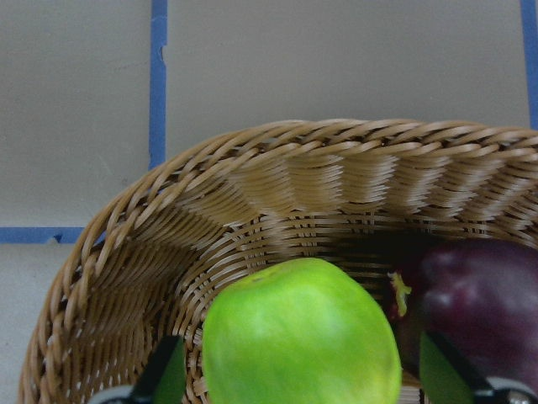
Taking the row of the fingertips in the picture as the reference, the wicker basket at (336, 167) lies above it.
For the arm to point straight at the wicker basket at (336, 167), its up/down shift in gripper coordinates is 7.2 cm up.
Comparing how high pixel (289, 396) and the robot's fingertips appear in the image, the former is lower.
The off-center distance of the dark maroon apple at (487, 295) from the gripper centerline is 7.5 cm right.
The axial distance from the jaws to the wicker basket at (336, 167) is 2.6 cm.
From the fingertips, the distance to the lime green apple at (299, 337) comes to 1.6 cm.
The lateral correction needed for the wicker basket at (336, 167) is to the right.
